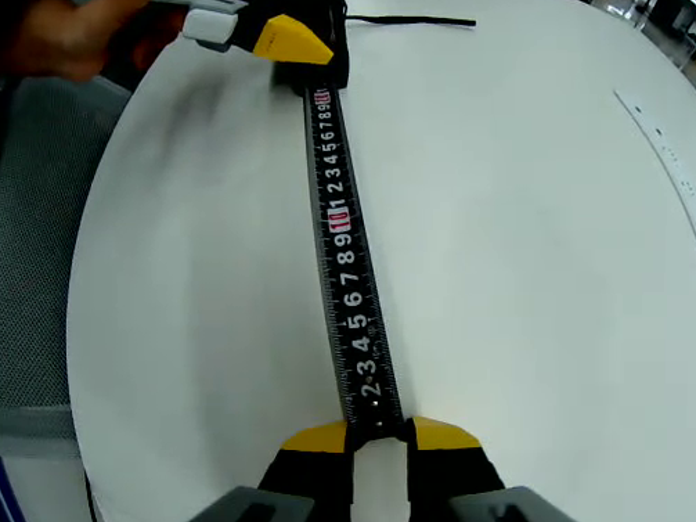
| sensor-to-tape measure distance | 12cm |
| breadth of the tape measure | 2cm |
